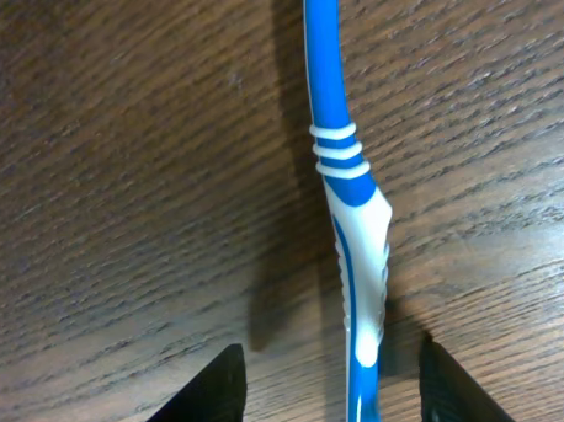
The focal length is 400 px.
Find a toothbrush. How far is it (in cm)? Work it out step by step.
Location: (360, 209)
Endpoints: (333, 222), (391, 215)
Span in pixels = √((391 − 333)² + (222 − 215)²) = 58 px
Physical span ≈ 1.2 cm
Depth = focal length × physical span / span in pixels = 400 × 1.2 / 58 = 8.3 cm
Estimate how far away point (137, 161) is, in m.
0.087
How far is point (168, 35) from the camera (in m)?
0.076
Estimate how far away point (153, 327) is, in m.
0.103
